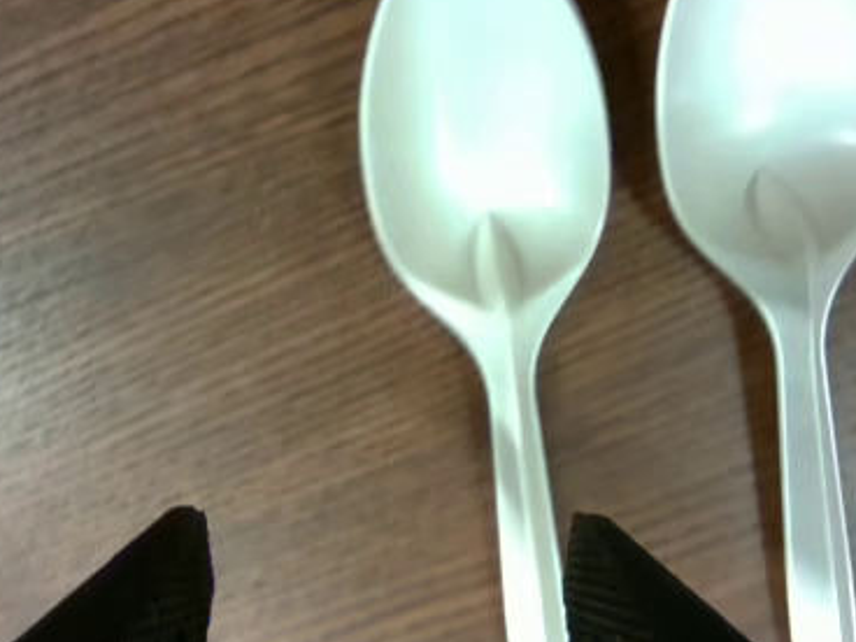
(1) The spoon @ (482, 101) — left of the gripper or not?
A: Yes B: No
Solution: B
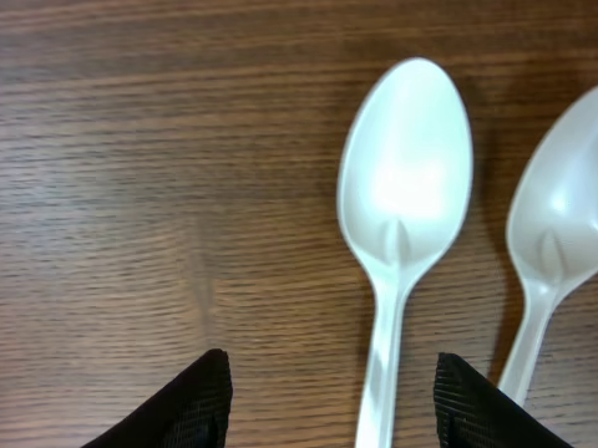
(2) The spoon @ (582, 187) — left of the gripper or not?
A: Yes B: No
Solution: B
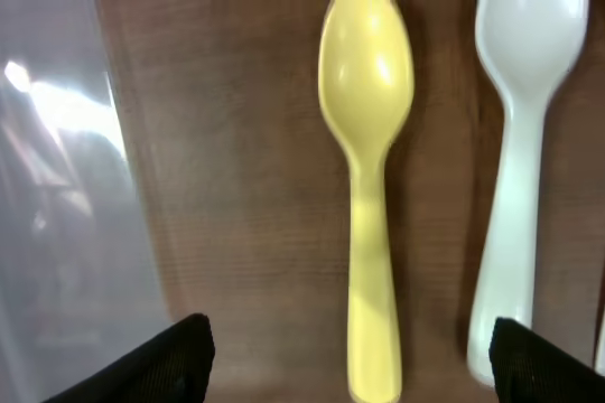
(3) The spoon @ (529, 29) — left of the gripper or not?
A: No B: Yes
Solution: A
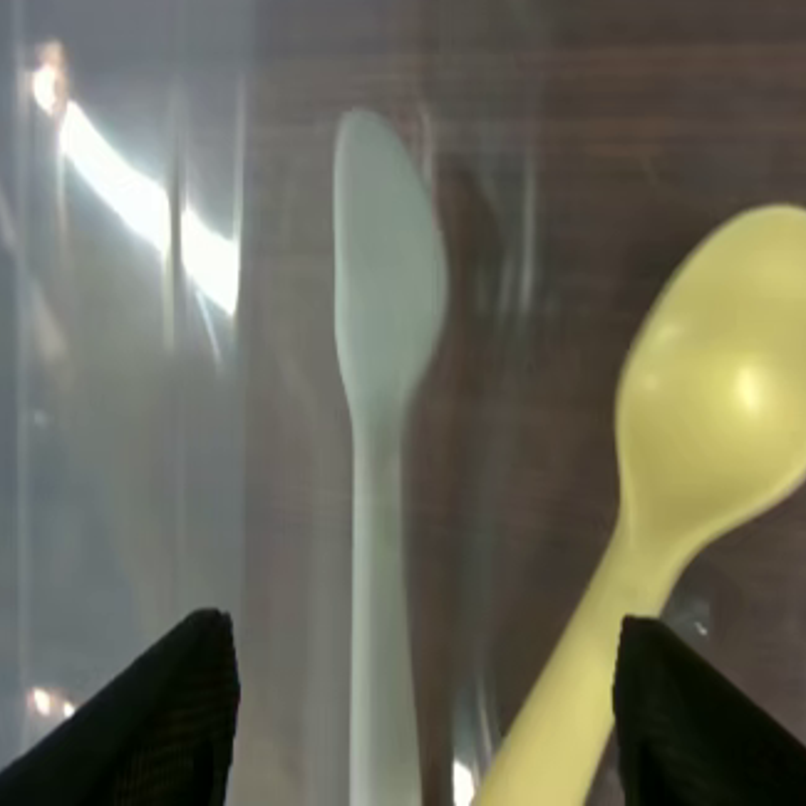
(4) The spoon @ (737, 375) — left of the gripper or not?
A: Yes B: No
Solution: B
